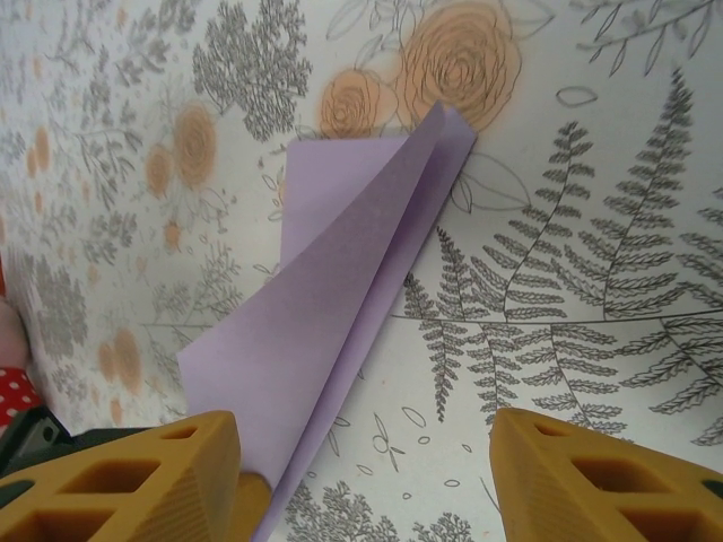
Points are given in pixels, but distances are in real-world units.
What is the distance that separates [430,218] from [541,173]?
0.034 meters

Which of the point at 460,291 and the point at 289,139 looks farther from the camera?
the point at 289,139

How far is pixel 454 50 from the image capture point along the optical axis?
0.415 ft

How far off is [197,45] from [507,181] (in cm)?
17.2

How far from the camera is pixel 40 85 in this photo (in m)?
0.377

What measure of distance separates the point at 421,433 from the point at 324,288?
0.061 metres

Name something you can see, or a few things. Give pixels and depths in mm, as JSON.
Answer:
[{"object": "paper", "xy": [351, 272], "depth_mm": 131}]

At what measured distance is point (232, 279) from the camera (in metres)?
0.213

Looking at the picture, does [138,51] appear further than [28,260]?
No

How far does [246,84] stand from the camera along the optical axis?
19.0 centimetres

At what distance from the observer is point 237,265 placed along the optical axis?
0.209 metres

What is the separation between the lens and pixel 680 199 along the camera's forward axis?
9.6 cm

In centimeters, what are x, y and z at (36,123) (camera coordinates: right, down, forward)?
(-29.0, -13.0, 39.3)

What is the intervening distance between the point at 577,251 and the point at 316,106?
10.5cm

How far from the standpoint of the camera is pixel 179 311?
0.252 meters

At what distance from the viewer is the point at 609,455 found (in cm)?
7.2

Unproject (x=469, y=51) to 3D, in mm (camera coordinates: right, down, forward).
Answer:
(30, -61, 124)

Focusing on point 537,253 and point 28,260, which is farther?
point 28,260
